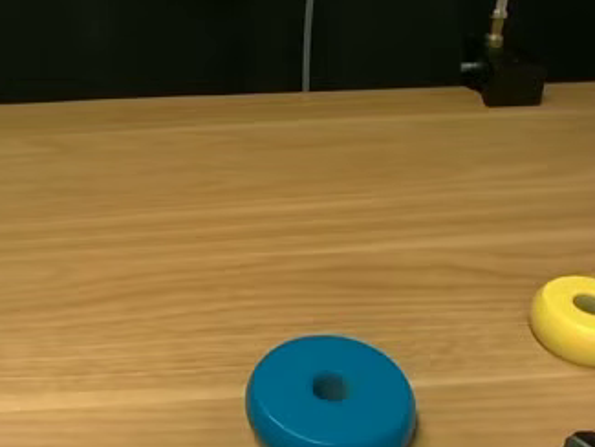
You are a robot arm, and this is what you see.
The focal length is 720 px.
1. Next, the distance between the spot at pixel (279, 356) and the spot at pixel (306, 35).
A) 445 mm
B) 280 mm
A
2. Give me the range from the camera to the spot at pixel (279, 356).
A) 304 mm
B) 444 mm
A
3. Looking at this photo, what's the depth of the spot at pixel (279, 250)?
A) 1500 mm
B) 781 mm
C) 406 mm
C
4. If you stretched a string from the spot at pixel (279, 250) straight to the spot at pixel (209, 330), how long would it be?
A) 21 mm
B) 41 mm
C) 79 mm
C
